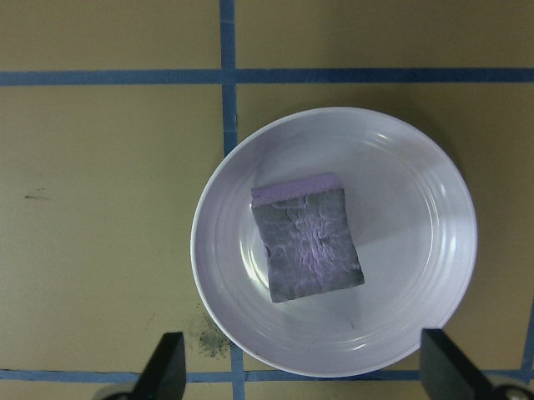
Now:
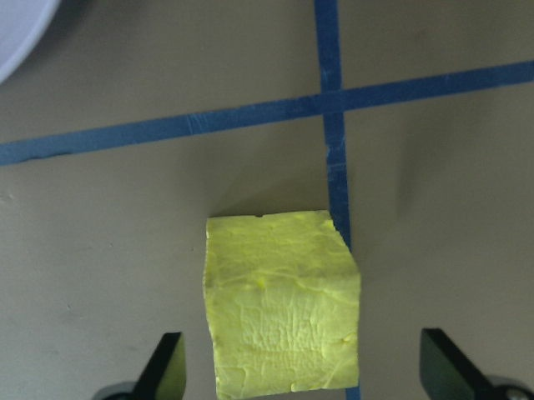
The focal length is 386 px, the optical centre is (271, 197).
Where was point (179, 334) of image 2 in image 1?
on the gripper
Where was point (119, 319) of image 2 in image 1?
out of view
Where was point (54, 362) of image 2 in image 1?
out of view
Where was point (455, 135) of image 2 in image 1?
out of view
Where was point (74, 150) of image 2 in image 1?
[384, 379]
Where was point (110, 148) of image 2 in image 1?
[403, 381]
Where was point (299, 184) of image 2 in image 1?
out of view
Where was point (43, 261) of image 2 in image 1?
out of view
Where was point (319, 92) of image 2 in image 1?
[520, 369]
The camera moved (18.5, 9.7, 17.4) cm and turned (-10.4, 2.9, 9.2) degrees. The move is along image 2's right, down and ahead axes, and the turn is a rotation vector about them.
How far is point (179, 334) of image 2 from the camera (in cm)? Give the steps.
In image 1: it moves with the camera, so can't triangulate
Depth by eye ≈ 14.1 cm
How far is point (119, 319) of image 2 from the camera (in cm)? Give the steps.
In image 1: out of view, so can't triangulate
Depth by eye ≈ 21.2 cm
